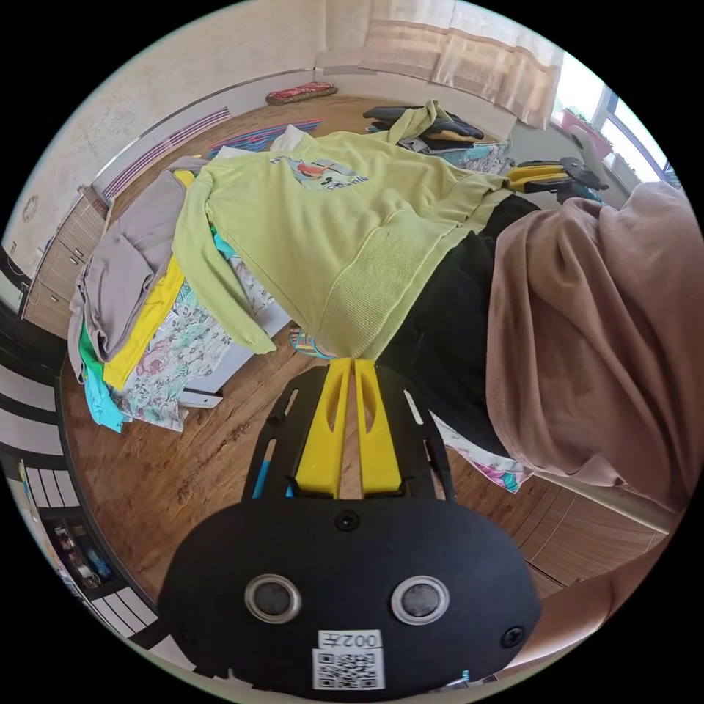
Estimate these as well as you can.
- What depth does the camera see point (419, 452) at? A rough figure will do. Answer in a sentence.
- The distance between the camera and point (419, 452) comes out to 3 inches.
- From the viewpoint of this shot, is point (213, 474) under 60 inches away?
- yes
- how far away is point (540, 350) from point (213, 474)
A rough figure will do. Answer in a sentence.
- The real-world distance between point (213, 474) and point (540, 350) is approximately 41 inches.
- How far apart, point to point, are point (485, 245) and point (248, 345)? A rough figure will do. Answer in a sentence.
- The direct distance between point (485, 245) and point (248, 345) works out to 21 inches.
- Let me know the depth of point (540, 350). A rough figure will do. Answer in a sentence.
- From the viewpoint of this photo, point (540, 350) is 5 inches away.
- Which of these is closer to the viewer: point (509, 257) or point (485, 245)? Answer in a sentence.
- In the depth comparison of point (509, 257) and point (485, 245), the closer one is point (509, 257).
